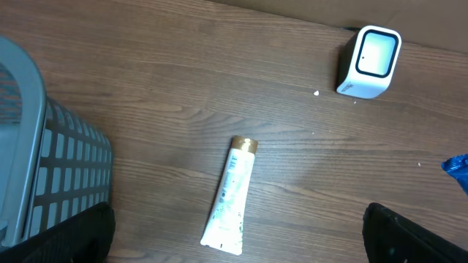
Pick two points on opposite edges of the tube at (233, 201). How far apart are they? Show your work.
Physical size ≈ 20.9 cm
Endpoints: (220, 249), (252, 140)
Size in the image = sqrt((252 - 220)^2 + (249 - 140)^2) = 114 px
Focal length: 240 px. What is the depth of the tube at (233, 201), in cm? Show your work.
Depth = focal length * physical size / size in the image = 240 * 20.9 / 114 = 44.0 cm
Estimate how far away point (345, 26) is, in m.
0.544
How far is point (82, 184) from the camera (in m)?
0.303
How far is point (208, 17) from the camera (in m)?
0.527
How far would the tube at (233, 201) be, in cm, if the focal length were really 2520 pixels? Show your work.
Depth = focal length * physical size / size in the image = 2520 * 20.9 / 114 = 462.0 cm
